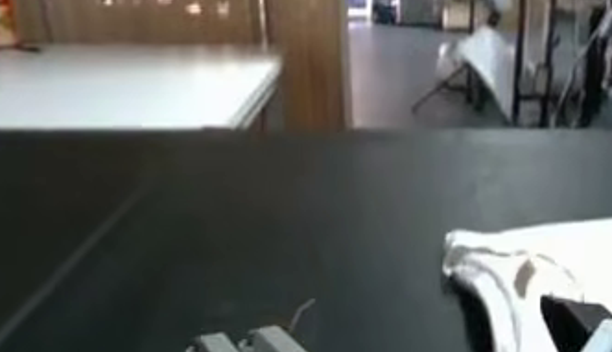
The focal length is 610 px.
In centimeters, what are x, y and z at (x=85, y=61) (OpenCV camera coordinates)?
(-40.0, -21.3, 120.4)

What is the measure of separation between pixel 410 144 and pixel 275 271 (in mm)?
282

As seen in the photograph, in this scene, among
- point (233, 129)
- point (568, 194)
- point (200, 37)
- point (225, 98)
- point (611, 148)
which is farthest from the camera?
point (200, 37)

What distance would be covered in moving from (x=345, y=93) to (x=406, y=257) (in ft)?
2.493

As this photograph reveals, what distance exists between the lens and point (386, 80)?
4244 millimetres

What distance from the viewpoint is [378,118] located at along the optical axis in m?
3.456

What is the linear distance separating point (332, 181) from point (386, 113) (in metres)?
2.981

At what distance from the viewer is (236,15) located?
56.91 inches

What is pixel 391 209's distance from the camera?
0.537 meters

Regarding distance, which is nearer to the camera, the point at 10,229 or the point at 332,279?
the point at 332,279

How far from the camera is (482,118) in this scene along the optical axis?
132.51 inches

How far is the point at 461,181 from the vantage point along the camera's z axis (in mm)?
580

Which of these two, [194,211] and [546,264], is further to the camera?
[194,211]

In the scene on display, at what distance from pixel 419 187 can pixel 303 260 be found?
165 millimetres

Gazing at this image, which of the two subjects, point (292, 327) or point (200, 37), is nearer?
point (292, 327)

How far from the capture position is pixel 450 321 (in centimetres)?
38.5

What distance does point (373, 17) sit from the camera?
6.401 m

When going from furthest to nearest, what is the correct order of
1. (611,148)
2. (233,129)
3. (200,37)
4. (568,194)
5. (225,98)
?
(200,37) > (225,98) > (233,129) > (611,148) > (568,194)

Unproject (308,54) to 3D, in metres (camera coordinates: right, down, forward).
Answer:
(0.010, -0.247, 1.247)

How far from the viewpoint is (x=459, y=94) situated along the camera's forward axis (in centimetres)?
383.2

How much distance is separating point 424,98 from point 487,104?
1.264ft

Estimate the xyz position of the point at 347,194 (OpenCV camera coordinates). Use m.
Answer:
(0.041, 0.017, 0.571)

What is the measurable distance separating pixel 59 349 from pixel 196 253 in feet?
0.402
